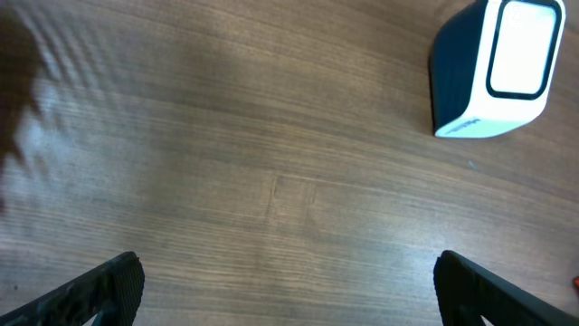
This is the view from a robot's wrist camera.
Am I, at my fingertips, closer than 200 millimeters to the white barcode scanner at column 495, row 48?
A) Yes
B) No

B) No

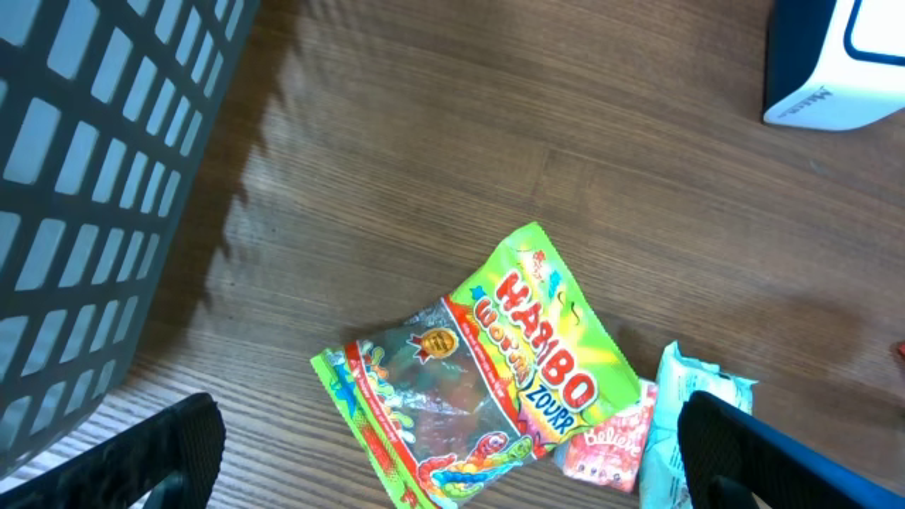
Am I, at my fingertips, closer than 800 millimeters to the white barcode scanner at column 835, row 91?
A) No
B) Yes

B) Yes

